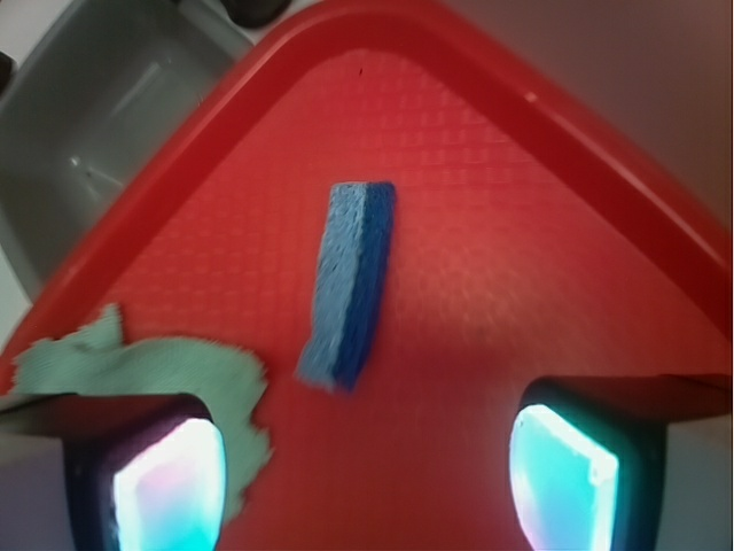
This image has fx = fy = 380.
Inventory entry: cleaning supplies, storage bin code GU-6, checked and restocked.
**Please report the distance between the lens and the blue sponge at (351, 285). Round it.**
6 inches

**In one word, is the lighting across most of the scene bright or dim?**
Dim

**Tell me the distance from the viewpoint to the point at (561, 52). Round it.**
6 inches

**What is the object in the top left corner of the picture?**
It is a grey plastic bin or tray.

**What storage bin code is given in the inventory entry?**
The storage bin code is GU-6.

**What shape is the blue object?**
It is a long, narrow block.

